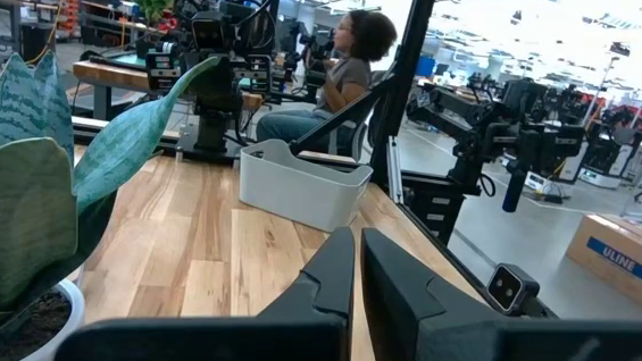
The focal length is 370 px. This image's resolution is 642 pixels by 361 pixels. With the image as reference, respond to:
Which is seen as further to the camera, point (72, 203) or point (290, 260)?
point (290, 260)

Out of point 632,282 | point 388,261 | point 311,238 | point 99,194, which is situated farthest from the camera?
point 632,282

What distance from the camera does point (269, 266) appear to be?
0.458 metres

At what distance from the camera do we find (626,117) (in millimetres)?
4147

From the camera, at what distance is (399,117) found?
79.9 centimetres

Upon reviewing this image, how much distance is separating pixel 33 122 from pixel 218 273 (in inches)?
9.63

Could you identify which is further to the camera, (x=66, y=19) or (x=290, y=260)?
(x=66, y=19)

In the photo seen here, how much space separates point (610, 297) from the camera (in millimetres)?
2500

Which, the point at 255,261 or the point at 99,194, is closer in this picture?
the point at 99,194

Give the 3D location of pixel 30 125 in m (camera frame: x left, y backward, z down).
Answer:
(0.186, -0.238, -0.035)

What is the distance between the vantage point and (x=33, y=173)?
0.181 metres

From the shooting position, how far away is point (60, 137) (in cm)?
25.1

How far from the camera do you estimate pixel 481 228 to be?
3.217 meters

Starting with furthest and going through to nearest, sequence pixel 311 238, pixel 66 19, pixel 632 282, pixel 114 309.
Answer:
pixel 66 19, pixel 632 282, pixel 311 238, pixel 114 309

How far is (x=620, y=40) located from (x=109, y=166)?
541.6 centimetres

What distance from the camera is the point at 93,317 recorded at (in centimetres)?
33.0

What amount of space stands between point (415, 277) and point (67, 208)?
20.3 centimetres

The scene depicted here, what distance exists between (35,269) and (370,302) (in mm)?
211

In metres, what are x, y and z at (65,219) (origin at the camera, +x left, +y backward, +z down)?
(0.141, -0.205, 0.022)

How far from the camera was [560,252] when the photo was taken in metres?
3.064

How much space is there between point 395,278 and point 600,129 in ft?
17.829

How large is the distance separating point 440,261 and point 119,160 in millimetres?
472

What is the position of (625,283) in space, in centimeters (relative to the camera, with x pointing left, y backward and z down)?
(-228.5, -265.7, 77.2)
